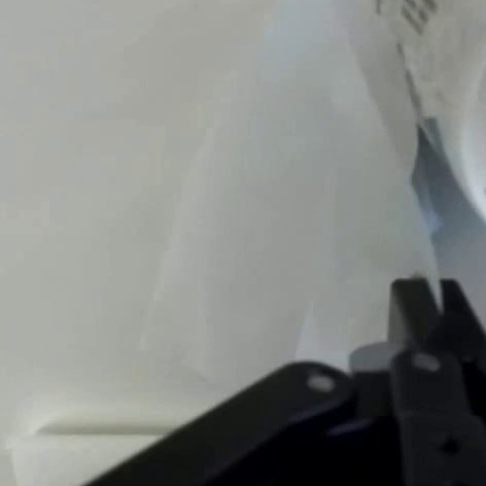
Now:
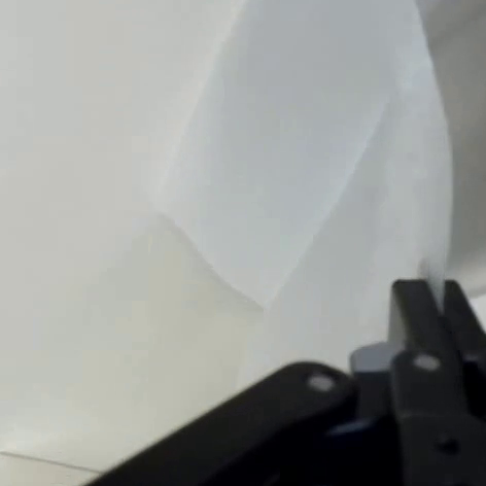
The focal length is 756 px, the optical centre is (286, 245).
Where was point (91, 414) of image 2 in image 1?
out of view
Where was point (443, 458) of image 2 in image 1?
on the gripper
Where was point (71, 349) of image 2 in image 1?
out of view
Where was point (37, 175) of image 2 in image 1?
out of view
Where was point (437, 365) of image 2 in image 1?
on the gripper
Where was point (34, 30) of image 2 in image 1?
out of view
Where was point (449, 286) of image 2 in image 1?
on the gripper
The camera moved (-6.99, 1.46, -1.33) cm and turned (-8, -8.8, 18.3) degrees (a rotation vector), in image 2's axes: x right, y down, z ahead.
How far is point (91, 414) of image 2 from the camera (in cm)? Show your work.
Same point in image 1: out of view, so can't triangulate
Estimated depth ≈ 49.7 cm
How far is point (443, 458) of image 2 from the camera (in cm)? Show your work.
Same point in image 1: it moves with the camera, so can't triangulate
Estimated depth ≈ 9.5 cm
